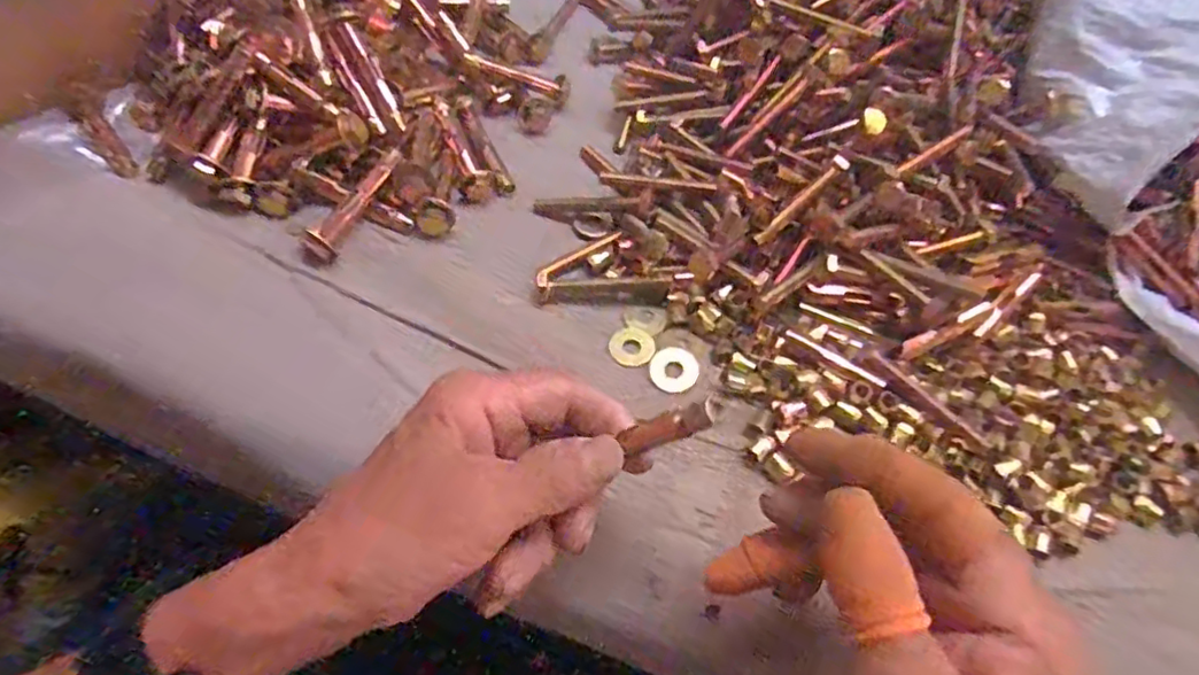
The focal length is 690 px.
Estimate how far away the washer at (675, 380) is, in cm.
31.0
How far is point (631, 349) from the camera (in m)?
0.317
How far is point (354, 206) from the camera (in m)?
0.326
